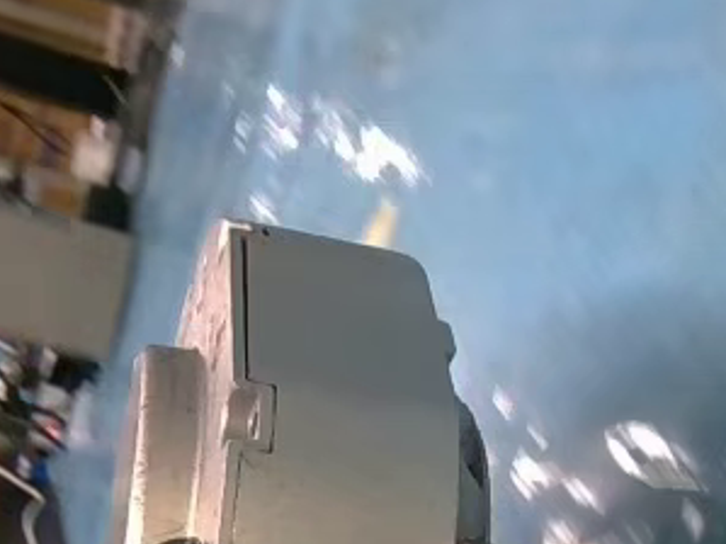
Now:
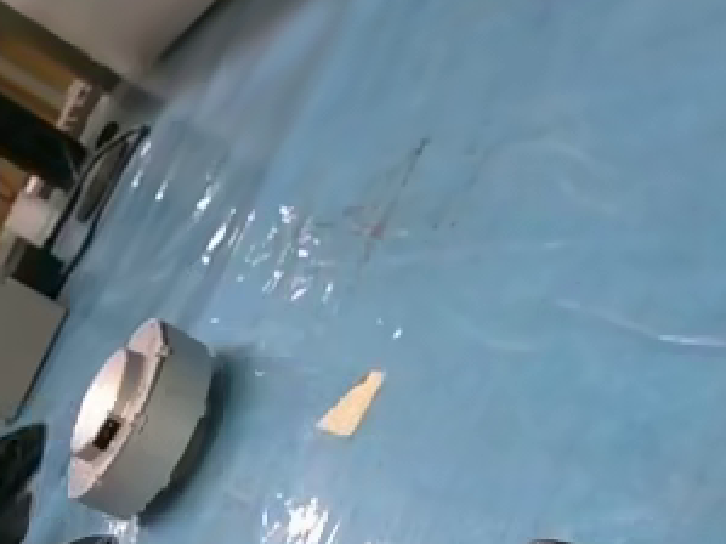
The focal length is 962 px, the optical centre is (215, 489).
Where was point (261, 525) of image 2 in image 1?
hidden
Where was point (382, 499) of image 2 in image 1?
hidden
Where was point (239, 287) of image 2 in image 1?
[269, 158]
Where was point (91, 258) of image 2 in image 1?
[150, 180]
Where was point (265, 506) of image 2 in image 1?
hidden
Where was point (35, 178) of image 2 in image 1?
[95, 119]
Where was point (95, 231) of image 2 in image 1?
[149, 152]
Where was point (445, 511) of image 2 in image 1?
[466, 320]
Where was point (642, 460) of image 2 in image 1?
[638, 197]
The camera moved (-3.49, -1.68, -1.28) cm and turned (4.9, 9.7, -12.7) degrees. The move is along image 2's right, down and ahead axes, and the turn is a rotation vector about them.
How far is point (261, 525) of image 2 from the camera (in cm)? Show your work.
Match in image 1: hidden, so can't triangulate
Depth by eye ≈ 34.8 cm
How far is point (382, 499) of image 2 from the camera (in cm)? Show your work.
Match in image 1: hidden, so can't triangulate
Depth by eye ≈ 28.4 cm
